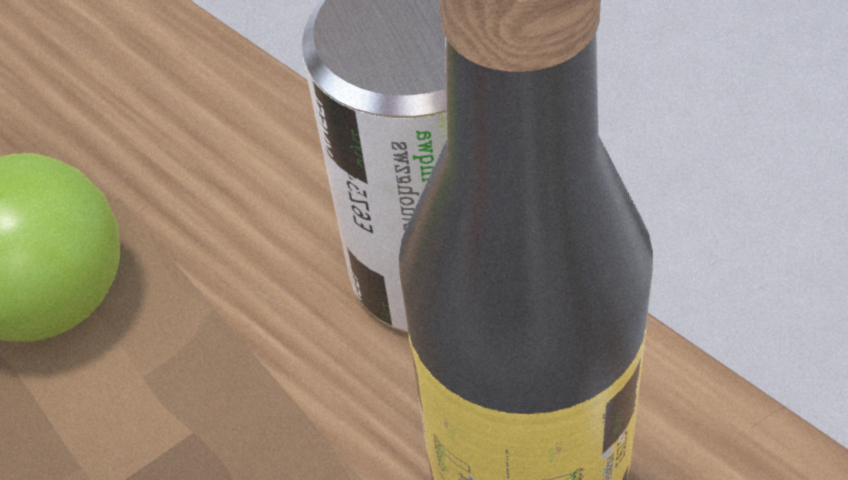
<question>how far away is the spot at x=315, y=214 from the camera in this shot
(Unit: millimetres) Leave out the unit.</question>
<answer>488</answer>
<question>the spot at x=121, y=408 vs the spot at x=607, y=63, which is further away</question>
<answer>spot at x=607, y=63</answer>
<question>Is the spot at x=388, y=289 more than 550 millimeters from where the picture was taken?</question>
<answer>No</answer>
